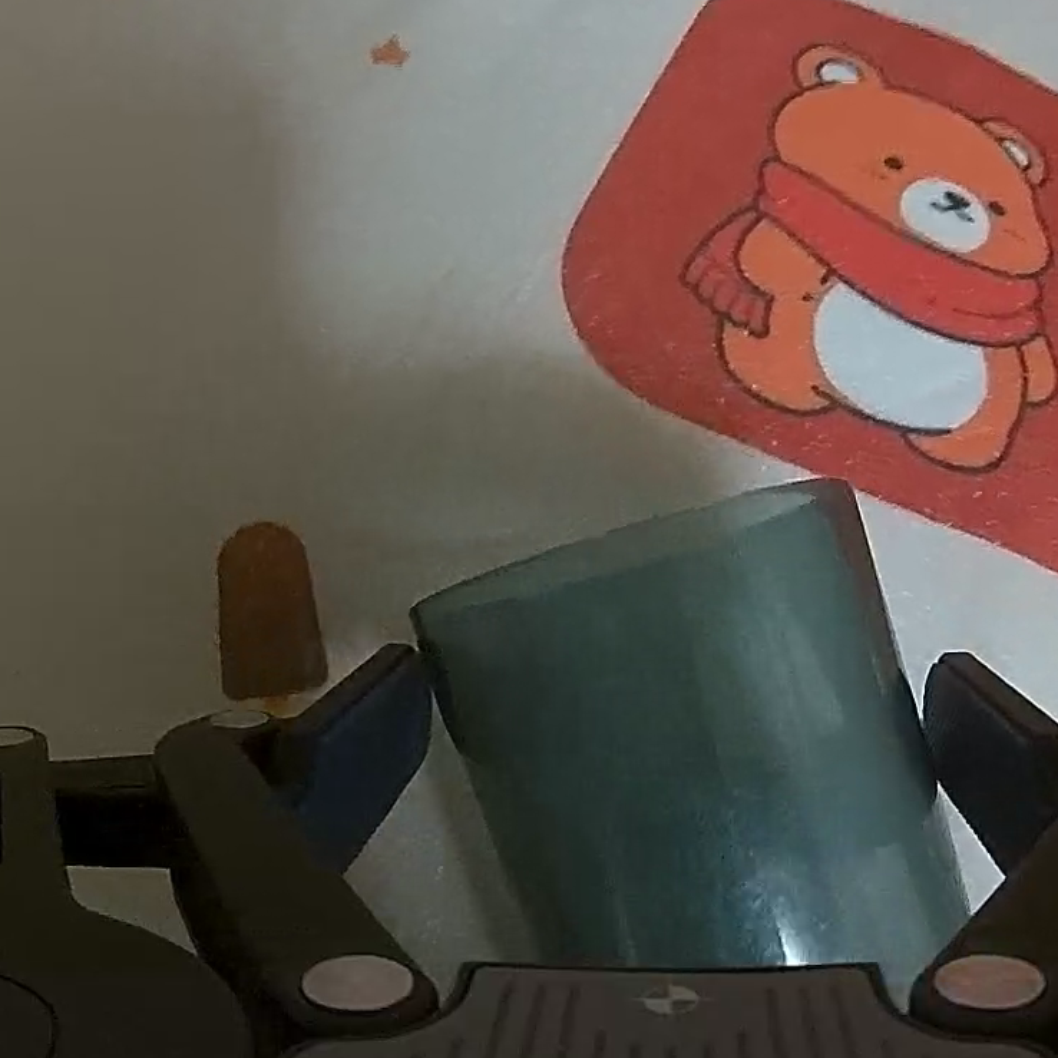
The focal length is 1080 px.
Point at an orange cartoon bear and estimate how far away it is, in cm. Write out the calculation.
Location: (882, 267)
Edge pixels: (753, 202), (1047, 338)
Size in the image = sqrt((1047 - 753)^2 + (338 - 202)^2) = 324 px
Actual size: about 8.6 cm
Depth = focal length * actual size / size in the image = 1080 * 8.6 / 324 = 28.7 cm
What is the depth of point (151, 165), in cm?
23.9
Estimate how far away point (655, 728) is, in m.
0.125
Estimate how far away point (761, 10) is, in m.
0.320
